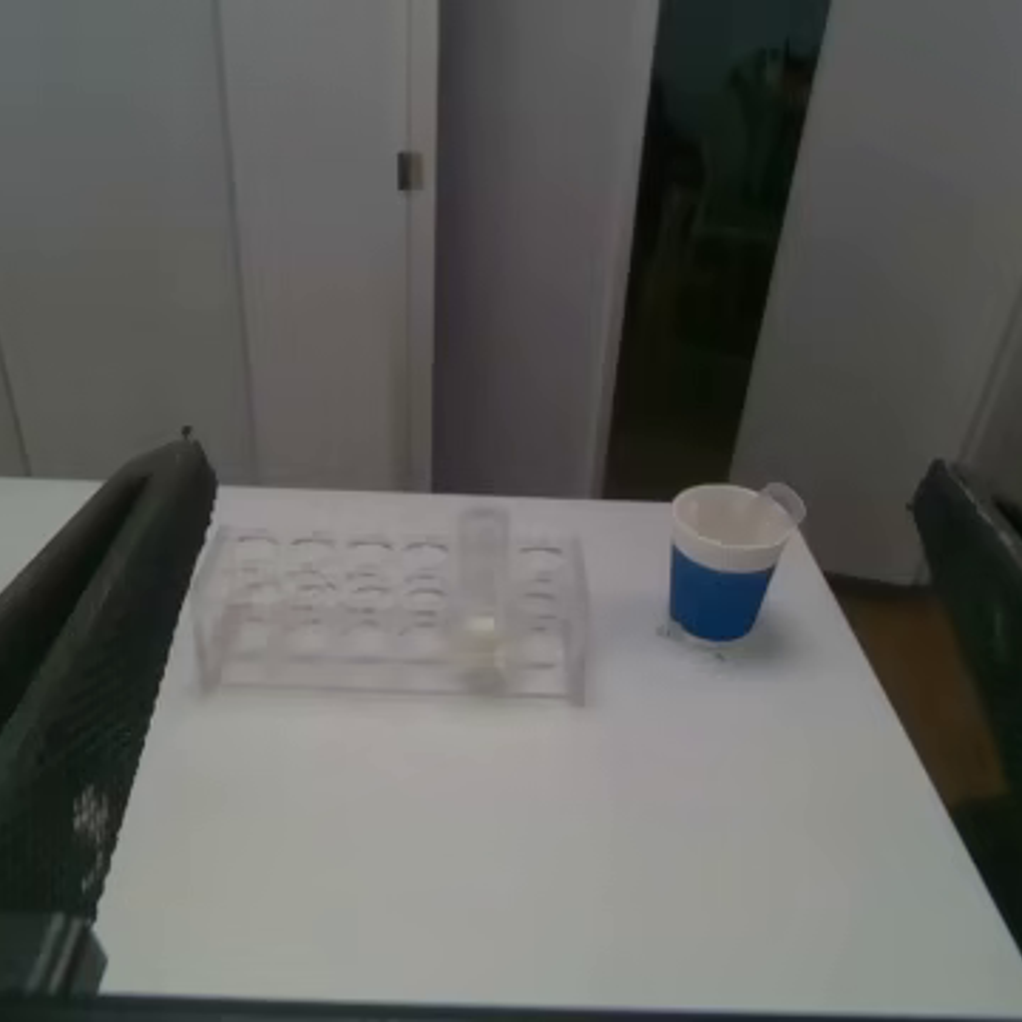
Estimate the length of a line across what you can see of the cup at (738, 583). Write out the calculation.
Actual size ≈ 10.0 cm
Opposite edges: (738, 486), (738, 637)
Apparent size = 637 − 486 = 151 px
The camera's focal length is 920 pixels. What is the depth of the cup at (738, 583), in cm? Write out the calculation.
Distance = focal length × actual size / apparent size = 920 × 10.0 / 151 = 60.9 cm
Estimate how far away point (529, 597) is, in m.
0.57
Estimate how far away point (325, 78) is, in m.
1.10
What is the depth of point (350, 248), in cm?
118.3
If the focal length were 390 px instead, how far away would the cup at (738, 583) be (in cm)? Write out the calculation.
Distance = focal length × actual size / apparent size = 390 × 10.0 / 151 = 25.8 cm
